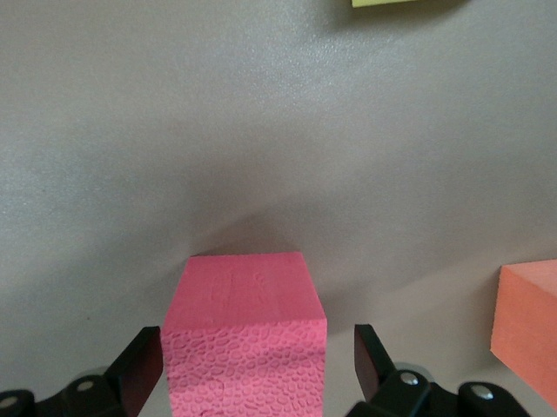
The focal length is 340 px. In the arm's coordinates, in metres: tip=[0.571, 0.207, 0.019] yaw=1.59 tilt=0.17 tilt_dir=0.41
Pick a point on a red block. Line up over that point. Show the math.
Red block: at (246, 342)
Where the gripper would land: (258, 332)
Gap right in the image ≈ -0.005 m
Gap up in the image ≈ 0.023 m (measured parallel to the ground, though from here the point appears below the landing spot)
Image right, in the arm's axes = (cos(yaw), sin(yaw)) = (cos(1.59), sin(1.59)) = (-0.019, 1.000)
Image up, in the arm's axes = (-sin(yaw), cos(yaw)) = (-1.000, -0.019)
Move = gap right * image right + gap up * image up = -0.005 * (-0.019, 1.000) + 0.023 * (-1.000, -0.019) = (-0.023, -0.005) m
Target = tip + move = (0.571, 0.207) + (-0.023, -0.005) = (0.548, 0.202) m
Length of the move = sqrt((-0.023)^2 + (-0.005)^2) = 0.024 m
Lined up before the move (within 0.02 m)? 0.024 >= 0.02, so no
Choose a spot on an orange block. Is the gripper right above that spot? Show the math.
Orange block: at (529, 327)
Where the gripper would land: (258, 332)
Gap right in the image ≈ 0.146 m
Gap up in the image ≈ -0.010 m
Image right, in the arm's axes = (cos(yaw), sin(yaw)) = (cos(1.59), sin(1.59)) = (-0.019, 1.000)
Image up, in the arm's axes = (-sin(yaw), cos(yaw)) = (-1.000, -0.019)
Move = gap right * image right + gap up * image up = 0.146 * (-0.019, 1.000) + (-0.010) * (-1.000, -0.019) = (0.007, 0.146) m
Target = tip + move = (0.571, 0.207) + (0.007, 0.146) = (0.578, 0.353) m
Length of the move = sqrt(0.007^2 + 0.146^2) = 0.146 m
Lined up (within 0.02 m)? 0.146 >= 0.02, so no
